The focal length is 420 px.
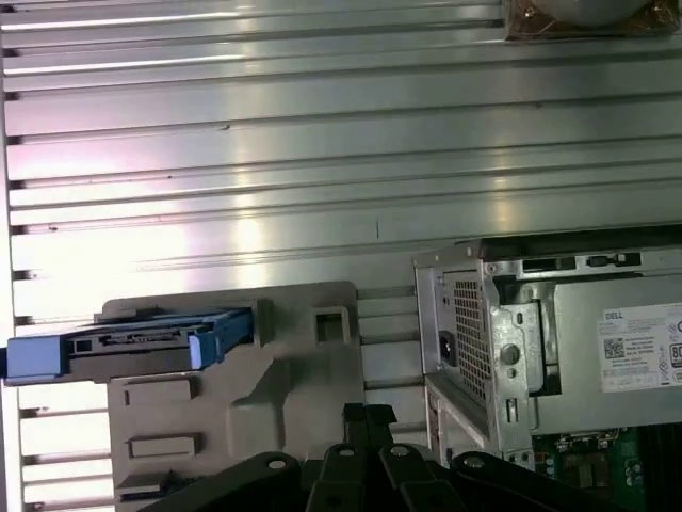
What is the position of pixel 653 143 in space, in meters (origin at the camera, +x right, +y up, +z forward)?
(0.292, 0.109, 0.387)

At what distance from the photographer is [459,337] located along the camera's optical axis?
11.87 inches

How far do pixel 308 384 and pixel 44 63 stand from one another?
0.373 m

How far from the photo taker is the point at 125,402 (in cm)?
34.6

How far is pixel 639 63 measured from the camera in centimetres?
38.9

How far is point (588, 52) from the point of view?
38.9 centimetres

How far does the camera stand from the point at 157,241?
373mm

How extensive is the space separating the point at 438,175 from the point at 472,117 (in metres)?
0.062

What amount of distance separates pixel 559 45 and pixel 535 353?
0.326 m

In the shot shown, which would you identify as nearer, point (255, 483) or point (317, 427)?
point (255, 483)

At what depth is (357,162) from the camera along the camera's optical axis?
14.95 inches

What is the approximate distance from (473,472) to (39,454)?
0.408 m

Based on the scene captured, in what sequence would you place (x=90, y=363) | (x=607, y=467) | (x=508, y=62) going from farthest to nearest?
1. (x=508, y=62)
2. (x=607, y=467)
3. (x=90, y=363)

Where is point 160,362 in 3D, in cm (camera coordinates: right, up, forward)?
(-9.0, -5.1, 21.4)

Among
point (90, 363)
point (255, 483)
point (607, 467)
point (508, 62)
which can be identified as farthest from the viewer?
point (508, 62)

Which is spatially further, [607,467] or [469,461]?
[607,467]

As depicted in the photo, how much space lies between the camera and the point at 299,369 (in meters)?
0.364

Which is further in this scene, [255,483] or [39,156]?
[39,156]

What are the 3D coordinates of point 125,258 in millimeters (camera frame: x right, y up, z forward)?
(-188, 2, 372)

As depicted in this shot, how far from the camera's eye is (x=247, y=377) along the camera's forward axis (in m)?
0.361

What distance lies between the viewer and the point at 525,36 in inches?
15.02

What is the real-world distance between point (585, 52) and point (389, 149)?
206mm

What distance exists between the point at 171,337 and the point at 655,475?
401 mm
